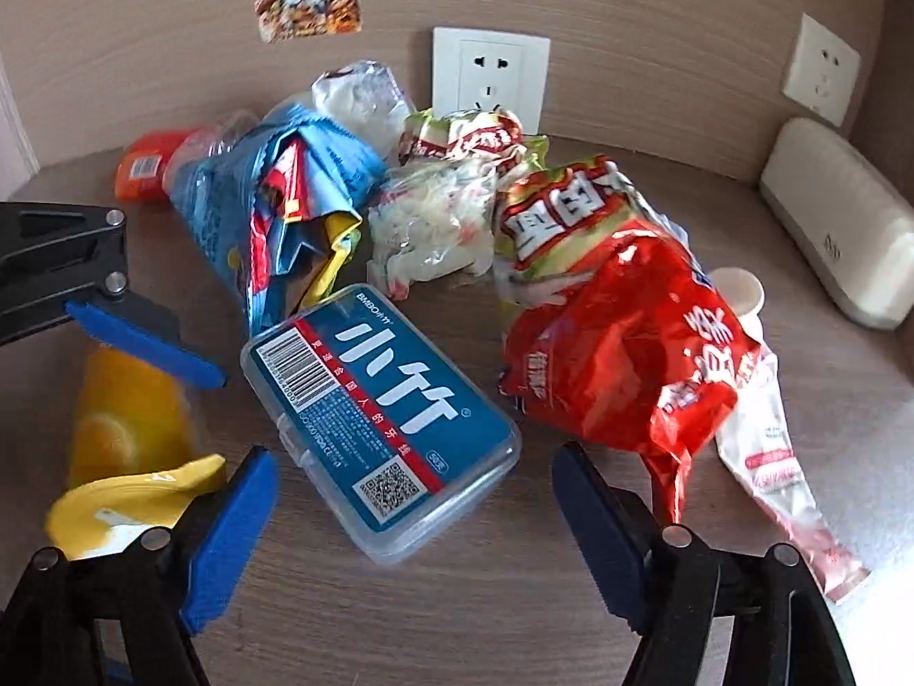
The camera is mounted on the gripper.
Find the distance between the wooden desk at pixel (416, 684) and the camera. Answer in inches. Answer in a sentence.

From the lens, the wooden desk at pixel (416, 684) is about 3.7 in away.

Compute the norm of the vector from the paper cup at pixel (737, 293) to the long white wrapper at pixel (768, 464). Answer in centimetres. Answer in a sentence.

The estimated distance from the long white wrapper at pixel (768, 464) to the paper cup at pixel (737, 293) is 7.3 cm.

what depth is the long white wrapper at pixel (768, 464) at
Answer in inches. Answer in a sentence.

The estimated depth of the long white wrapper at pixel (768, 464) from the camera is 5.0 in.

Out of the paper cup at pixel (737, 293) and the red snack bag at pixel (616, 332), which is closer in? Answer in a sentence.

In this photo, of the paper cup at pixel (737, 293) and the red snack bag at pixel (616, 332), the one closer to the camera is the red snack bag.

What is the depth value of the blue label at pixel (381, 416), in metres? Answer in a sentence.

From the lens, the blue label at pixel (381, 416) is about 0.120 m away.

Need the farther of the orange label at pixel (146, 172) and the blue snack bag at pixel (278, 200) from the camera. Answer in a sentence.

Comparing the blue snack bag at pixel (278, 200) and the orange label at pixel (146, 172), the more distant object is the orange label.

